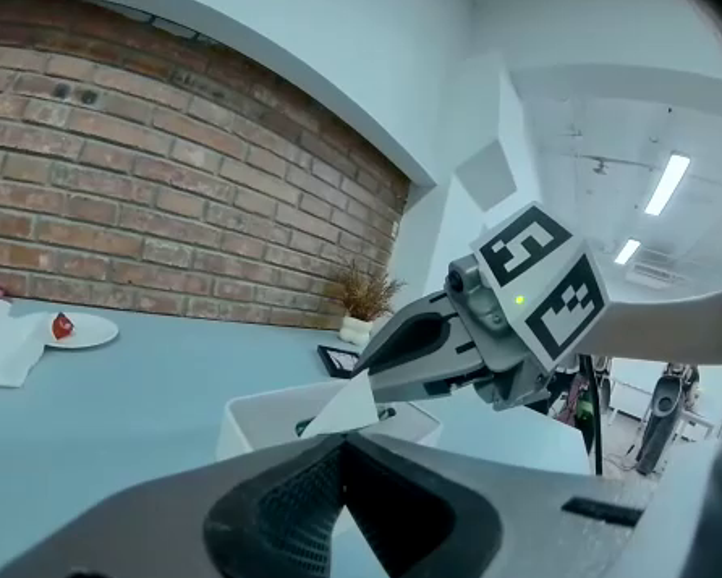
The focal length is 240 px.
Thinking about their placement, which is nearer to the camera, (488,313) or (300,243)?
(488,313)

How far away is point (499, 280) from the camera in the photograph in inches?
5.71

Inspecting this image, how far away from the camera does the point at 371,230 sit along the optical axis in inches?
36.94

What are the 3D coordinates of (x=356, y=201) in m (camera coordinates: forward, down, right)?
(0.857, -0.313, -0.012)

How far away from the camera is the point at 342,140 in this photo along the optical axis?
75.7 cm

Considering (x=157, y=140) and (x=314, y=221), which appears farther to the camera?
(x=314, y=221)

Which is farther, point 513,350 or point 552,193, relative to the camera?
point 552,193

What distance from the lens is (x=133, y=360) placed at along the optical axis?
0.836 feet

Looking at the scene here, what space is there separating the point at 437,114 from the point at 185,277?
1084mm

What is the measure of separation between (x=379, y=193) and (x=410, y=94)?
1.248ft

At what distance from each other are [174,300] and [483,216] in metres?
1.358

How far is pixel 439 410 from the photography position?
0.429m

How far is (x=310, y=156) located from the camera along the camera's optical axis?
2.259 ft

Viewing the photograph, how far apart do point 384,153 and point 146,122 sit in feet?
2.366

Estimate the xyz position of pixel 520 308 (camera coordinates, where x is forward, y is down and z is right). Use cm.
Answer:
(12.2, 0.9, 8.7)

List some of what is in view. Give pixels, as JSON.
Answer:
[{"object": "box", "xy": [259, 423]}, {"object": "tissue", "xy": [345, 407]}]

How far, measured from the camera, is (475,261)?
0.176 metres

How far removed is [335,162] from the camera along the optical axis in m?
0.759
